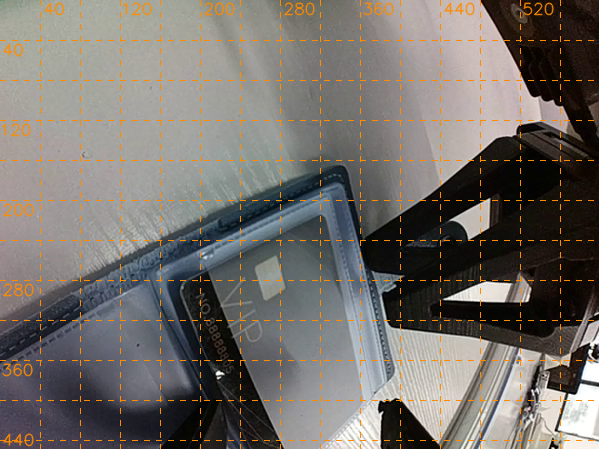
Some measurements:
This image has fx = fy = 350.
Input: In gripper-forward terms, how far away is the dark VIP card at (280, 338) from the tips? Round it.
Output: 1 inch.
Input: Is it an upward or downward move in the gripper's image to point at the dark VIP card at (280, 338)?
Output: Up.
